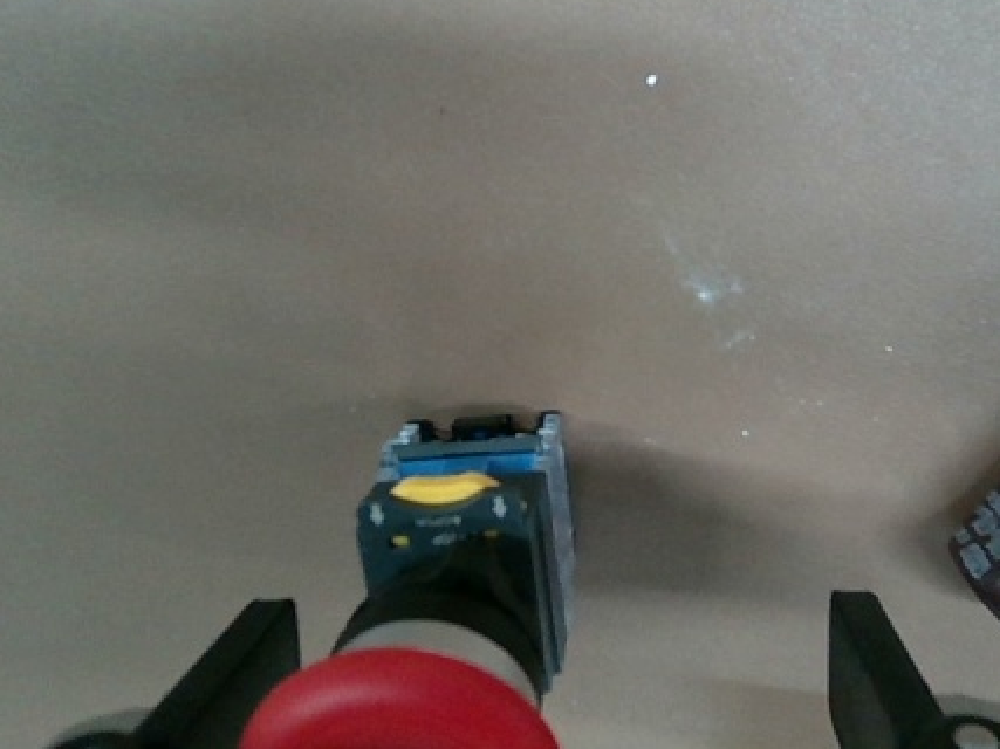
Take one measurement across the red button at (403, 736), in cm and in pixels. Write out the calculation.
Actual size ~ 3.5 cm
Opposite edges: (242, 736), (553, 736)
Apparent size = 553 - 242 = 311 px
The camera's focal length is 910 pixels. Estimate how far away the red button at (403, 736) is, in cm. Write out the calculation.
Distance = focal length * actual size / apparent size = 910 * 3.5 / 311 = 10.2 cm
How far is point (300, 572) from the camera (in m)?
0.180
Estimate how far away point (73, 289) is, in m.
0.164
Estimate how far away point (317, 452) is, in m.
0.173
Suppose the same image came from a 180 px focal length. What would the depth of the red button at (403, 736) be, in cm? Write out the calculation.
Distance = focal length * actual size / apparent size = 180 * 3.5 / 311 = 2.0 cm
